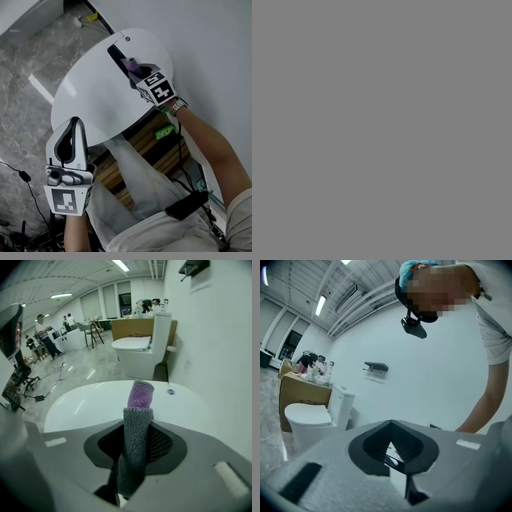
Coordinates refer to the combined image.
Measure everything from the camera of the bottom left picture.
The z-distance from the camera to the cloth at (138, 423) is 79 millimeters.
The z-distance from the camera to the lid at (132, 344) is 702 millimeters.
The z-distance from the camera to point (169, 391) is 193 millimeters.
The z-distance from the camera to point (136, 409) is 81 millimeters.
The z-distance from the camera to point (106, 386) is 294 millimeters.
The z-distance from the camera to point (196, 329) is 243 millimeters.
